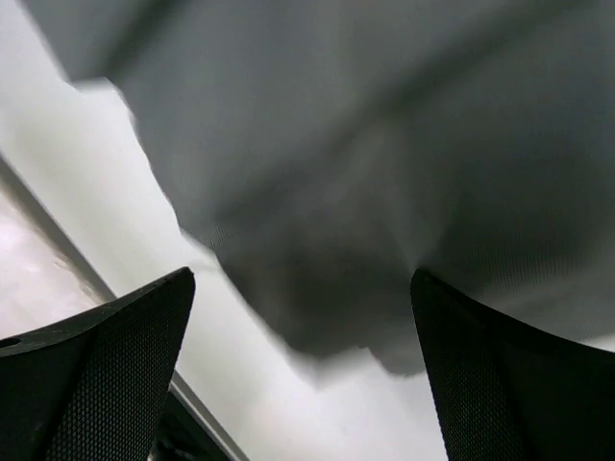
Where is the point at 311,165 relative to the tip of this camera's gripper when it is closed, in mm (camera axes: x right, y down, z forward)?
(4, -45, 7)

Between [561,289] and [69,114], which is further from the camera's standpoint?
[69,114]

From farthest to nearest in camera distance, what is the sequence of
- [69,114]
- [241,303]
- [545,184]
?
[241,303] → [69,114] → [545,184]

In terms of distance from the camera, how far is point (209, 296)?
0.230 metres

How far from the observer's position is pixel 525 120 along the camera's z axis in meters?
0.118

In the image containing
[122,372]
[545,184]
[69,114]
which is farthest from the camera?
[69,114]

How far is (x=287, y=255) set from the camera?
18.9 cm

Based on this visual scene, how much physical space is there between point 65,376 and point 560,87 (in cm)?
14.6

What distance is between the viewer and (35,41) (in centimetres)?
16.6

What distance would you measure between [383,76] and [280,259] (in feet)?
0.337

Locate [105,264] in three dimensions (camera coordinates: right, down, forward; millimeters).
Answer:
(-137, 24, 243)

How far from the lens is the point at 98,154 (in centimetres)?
19.2

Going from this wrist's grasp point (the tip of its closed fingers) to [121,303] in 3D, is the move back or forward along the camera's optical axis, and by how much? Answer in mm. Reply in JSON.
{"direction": "back", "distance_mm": 45}

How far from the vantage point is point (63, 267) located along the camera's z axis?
0.250m

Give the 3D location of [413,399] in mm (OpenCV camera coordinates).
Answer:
(60, 105, 230)

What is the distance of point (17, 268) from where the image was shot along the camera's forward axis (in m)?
0.267

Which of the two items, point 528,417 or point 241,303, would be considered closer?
point 528,417

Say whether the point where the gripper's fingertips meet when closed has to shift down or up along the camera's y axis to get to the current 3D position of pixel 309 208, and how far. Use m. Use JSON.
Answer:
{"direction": "up", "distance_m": 0.027}

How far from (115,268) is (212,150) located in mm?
125

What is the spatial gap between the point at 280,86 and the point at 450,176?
0.237ft

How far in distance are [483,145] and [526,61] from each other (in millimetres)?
27

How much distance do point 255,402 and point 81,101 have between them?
9.11 inches

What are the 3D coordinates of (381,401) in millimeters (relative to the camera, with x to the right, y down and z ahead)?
(42, 112, 241)

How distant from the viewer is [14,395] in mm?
62

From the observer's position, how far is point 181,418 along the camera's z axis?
32.5 centimetres

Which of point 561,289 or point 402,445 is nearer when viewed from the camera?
point 561,289

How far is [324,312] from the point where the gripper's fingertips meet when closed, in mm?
63
